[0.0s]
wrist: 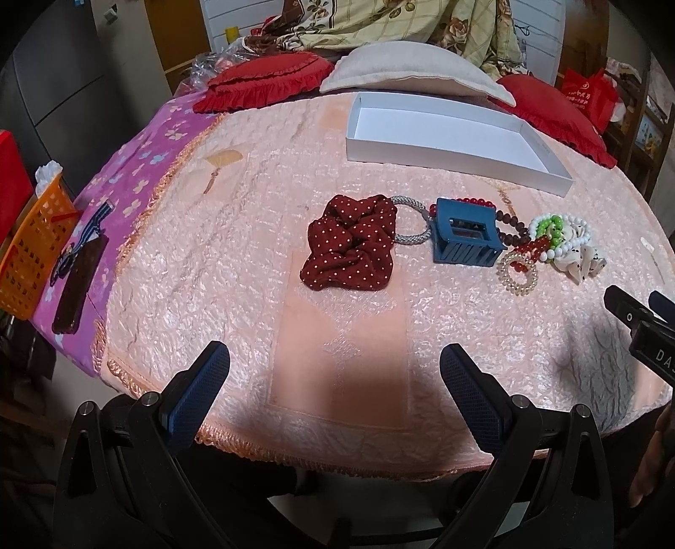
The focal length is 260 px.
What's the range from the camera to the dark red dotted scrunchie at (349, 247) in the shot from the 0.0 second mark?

201 millimetres

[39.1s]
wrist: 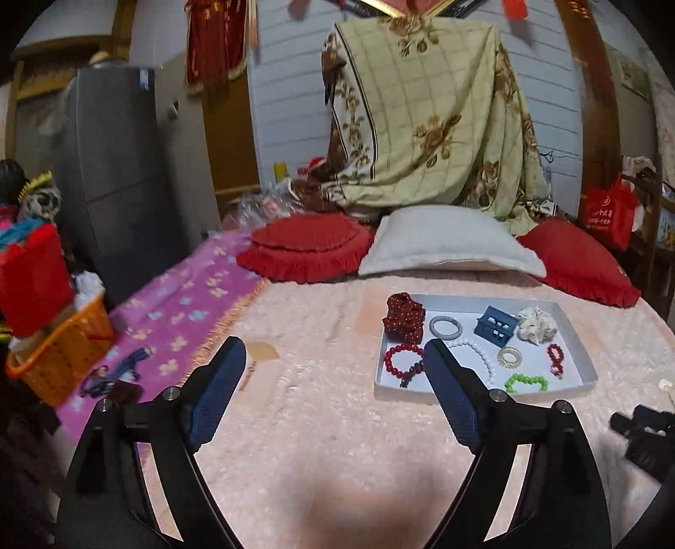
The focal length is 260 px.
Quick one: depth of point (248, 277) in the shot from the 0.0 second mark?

217 millimetres

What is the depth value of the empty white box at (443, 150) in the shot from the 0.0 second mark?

263 millimetres

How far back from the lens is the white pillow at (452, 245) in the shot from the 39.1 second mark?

507 millimetres

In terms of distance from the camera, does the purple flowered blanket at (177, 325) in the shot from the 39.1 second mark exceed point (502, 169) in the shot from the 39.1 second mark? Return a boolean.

false

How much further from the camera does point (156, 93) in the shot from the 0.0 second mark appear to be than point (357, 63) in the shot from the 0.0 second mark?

574 millimetres

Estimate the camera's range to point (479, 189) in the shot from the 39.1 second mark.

895 millimetres

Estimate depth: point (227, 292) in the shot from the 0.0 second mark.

209 millimetres

